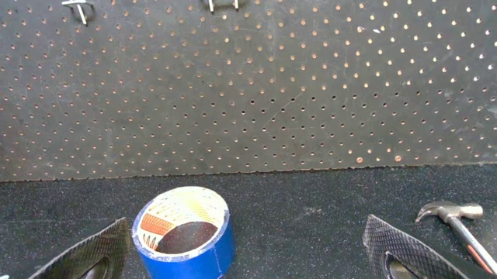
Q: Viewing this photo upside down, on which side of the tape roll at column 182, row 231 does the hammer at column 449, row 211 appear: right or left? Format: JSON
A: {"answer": "left"}
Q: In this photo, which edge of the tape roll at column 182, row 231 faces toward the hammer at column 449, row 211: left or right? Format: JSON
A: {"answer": "right"}
